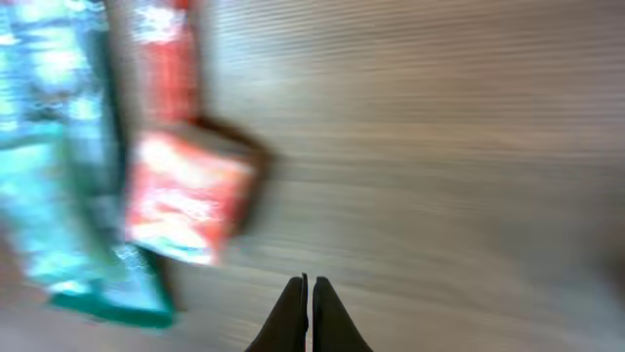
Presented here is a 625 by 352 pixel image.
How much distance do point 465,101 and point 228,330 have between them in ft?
0.74

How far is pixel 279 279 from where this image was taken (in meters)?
0.20

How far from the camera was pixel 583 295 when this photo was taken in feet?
0.46

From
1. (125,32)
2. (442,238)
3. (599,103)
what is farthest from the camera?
(125,32)

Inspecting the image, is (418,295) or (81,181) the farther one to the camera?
(81,181)

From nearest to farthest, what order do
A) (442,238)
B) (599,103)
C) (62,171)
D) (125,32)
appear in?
(599,103) → (442,238) → (125,32) → (62,171)

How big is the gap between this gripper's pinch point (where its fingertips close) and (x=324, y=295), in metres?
0.02

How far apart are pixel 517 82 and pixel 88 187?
253mm

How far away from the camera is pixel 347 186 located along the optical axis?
166 mm

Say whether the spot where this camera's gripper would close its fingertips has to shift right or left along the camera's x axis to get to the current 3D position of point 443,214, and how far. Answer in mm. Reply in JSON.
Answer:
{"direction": "right", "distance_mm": 65}

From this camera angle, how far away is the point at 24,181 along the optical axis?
205 mm

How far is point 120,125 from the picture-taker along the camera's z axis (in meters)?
0.21

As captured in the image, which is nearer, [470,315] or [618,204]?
[618,204]

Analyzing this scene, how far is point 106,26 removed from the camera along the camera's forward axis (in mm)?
189

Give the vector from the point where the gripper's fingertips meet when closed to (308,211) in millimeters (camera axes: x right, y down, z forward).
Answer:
(-1, -14, 85)

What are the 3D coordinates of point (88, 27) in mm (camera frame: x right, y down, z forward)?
(-129, -86, 183)

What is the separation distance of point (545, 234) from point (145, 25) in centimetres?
22.0

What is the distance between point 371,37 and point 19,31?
22.1 cm

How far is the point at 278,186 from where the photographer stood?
0.18 m

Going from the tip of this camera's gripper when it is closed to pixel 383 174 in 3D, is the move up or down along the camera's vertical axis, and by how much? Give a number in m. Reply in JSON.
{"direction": "up", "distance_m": 0.035}

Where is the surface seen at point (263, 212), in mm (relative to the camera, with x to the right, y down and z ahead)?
(-28, 23, 192)

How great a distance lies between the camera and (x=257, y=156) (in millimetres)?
180

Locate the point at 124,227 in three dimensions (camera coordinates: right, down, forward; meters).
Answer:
(-0.129, 0.036, 0.219)

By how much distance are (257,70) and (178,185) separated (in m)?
0.07

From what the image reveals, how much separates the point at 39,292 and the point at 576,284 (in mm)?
463

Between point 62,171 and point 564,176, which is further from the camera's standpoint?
point 62,171

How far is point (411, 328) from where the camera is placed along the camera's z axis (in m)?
0.18
